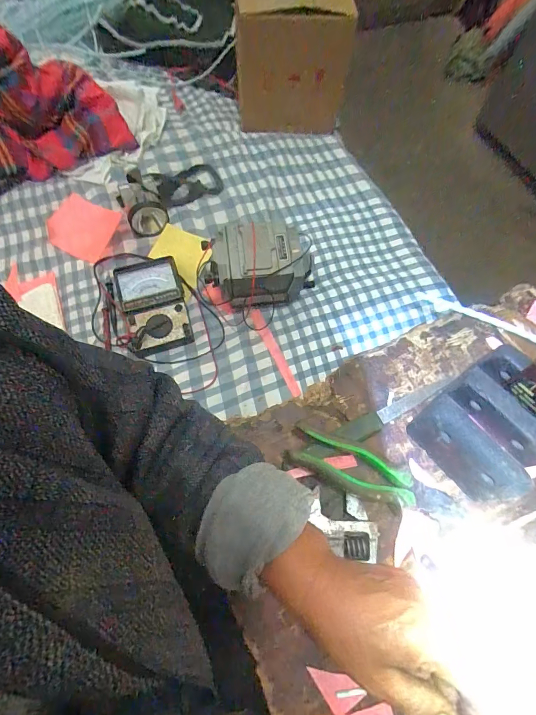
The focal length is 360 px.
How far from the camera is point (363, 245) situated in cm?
76.3

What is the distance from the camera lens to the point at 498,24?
5.100 feet

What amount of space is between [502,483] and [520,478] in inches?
0.64

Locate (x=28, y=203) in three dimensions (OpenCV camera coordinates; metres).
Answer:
(-0.525, -0.338, 0.799)

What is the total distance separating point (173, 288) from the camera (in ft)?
2.219

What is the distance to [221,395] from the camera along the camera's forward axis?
0.637 meters

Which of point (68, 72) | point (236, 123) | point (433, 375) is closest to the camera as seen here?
point (433, 375)

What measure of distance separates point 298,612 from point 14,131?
3.442ft

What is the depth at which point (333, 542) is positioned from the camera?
351mm

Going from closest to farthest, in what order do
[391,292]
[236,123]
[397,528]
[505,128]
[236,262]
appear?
[397,528], [236,262], [391,292], [236,123], [505,128]

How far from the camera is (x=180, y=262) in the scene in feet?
2.426

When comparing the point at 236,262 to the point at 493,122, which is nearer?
the point at 236,262

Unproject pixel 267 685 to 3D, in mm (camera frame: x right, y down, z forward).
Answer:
(0, 291, 323)

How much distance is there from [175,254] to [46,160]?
0.410 metres

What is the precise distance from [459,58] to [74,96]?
1749mm

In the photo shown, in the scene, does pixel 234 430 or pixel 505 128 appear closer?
pixel 234 430

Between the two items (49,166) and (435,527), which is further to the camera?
(49,166)

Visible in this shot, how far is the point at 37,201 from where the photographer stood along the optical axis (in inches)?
31.83

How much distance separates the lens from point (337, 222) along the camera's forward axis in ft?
2.574

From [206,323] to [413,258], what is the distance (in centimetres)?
43.8

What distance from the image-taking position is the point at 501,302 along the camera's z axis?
482 mm

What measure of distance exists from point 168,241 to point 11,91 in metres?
0.478

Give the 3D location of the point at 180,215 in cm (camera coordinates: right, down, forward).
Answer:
(-19.2, -31.1, 79.7)
